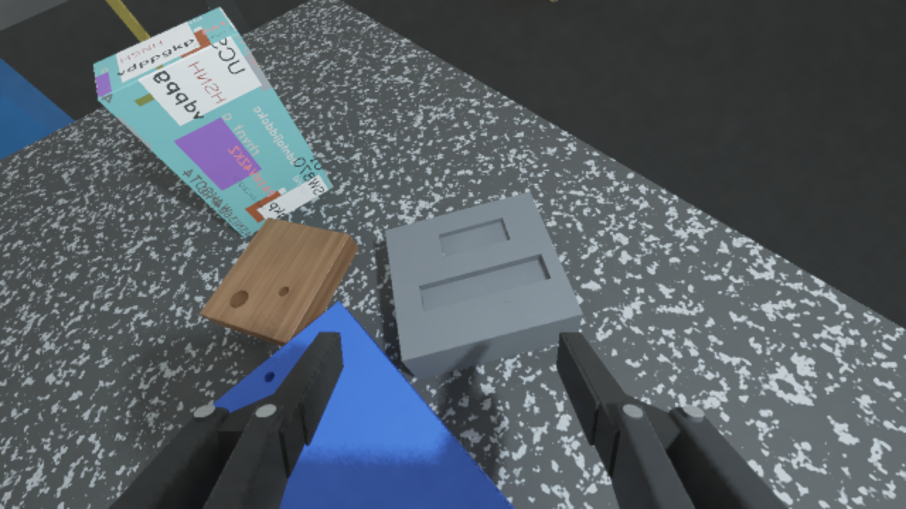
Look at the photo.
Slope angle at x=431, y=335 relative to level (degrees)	0 degrees
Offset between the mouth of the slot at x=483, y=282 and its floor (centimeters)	0.6 centimeters
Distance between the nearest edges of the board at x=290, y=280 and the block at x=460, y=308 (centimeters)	3.8 centimeters
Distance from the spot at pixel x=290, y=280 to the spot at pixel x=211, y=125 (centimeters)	12.0 centimeters
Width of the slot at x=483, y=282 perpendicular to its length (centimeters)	1.8 centimeters
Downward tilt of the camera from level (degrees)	56 degrees
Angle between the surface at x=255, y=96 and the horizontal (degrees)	90 degrees
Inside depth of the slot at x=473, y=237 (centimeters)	0.4 centimeters
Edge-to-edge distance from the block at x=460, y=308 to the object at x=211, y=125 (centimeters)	11.1 centimeters
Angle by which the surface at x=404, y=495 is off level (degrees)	0 degrees
